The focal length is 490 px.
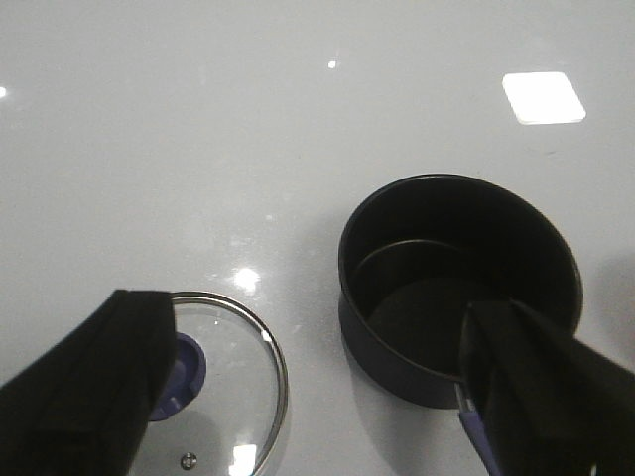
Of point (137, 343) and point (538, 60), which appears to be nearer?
point (137, 343)

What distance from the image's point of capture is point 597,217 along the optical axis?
0.482 m

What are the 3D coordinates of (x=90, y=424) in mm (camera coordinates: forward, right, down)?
(68, -31, 29)

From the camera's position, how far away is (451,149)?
1.749 feet

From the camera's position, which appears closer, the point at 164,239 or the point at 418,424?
the point at 418,424

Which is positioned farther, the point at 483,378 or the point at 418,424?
the point at 418,424

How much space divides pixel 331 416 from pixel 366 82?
15.41 inches

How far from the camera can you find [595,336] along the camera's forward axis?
407mm

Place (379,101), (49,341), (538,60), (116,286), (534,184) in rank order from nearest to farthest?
(49,341) → (116,286) → (534,184) → (379,101) → (538,60)

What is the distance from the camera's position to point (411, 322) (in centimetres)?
40.8

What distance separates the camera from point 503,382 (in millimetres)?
83

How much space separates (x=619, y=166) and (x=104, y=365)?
0.574 metres

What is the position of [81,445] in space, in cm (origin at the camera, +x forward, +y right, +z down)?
(6.7, -3.3, 3.2)

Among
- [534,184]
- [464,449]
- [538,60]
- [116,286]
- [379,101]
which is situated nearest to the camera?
[464,449]

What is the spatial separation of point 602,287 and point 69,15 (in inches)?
28.03

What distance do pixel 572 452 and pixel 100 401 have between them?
0.069 meters

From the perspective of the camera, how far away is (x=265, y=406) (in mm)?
369

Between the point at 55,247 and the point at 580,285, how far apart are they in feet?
1.426

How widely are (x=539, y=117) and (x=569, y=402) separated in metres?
0.554

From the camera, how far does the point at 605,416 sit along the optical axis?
6.9cm

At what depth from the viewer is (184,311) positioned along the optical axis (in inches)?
16.20

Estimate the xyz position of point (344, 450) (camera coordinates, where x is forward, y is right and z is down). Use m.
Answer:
(0.353, 0.019, 0.169)

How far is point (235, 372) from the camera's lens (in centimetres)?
38.4
